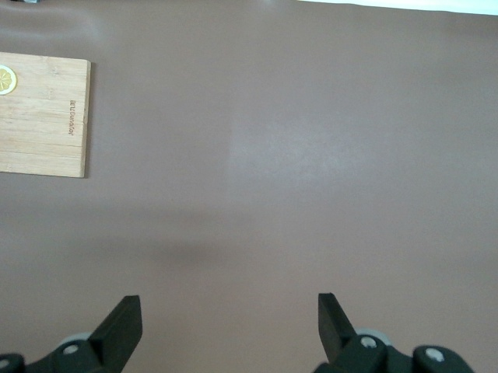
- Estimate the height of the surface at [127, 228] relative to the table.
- about 0.0in
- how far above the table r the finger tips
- about 18.3in
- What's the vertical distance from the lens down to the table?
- about 24.7in
